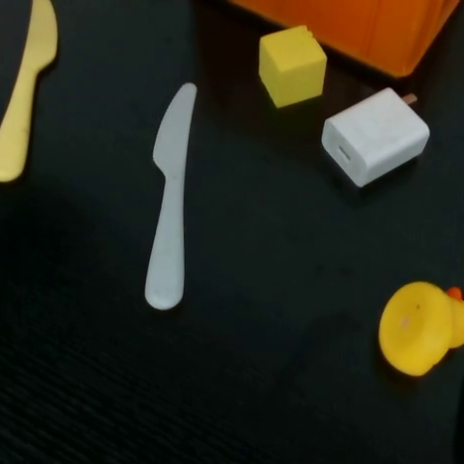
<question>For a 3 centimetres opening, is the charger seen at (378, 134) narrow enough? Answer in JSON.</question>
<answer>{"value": false}</answer>
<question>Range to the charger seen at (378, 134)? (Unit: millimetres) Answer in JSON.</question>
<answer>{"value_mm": 397}</answer>
